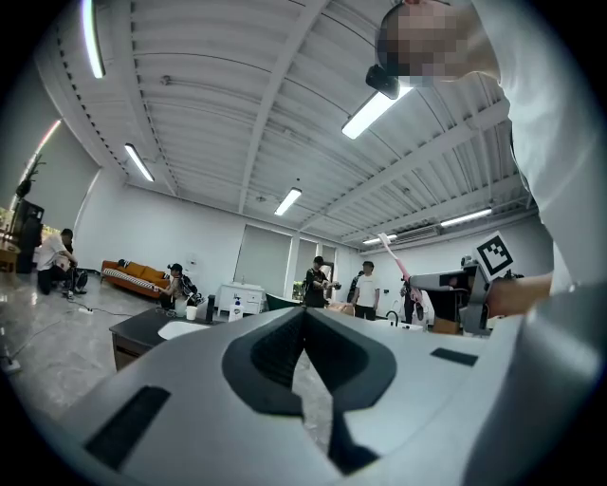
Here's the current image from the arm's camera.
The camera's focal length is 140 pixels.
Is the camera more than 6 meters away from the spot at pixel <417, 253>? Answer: no
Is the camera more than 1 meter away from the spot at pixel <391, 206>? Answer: yes
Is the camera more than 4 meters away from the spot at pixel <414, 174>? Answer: no
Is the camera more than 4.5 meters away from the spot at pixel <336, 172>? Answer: no
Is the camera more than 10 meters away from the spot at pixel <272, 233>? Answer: no
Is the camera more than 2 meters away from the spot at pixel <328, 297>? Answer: yes
